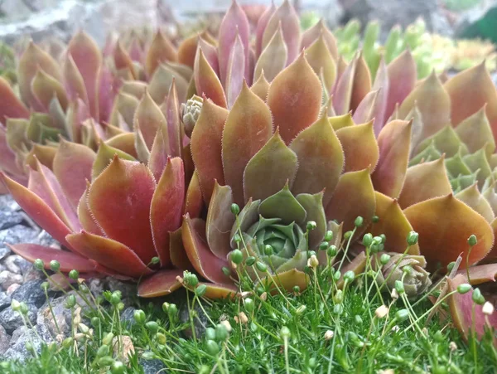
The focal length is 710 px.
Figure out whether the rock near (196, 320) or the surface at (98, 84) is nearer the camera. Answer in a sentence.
Of the surface at (98, 84) and the rock near (196, 320), the shallower in depth is the rock near (196, 320).
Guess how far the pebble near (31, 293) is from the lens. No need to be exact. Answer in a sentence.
The pebble near (31, 293) lies at roughly 241 mm from the camera.
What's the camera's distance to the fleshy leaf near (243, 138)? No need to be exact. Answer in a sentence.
From where the picture was taken, the fleshy leaf near (243, 138) is about 230 mm away.
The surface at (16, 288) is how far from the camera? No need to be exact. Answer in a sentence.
The z-distance from the camera to the surface at (16, 288) is 247 mm.
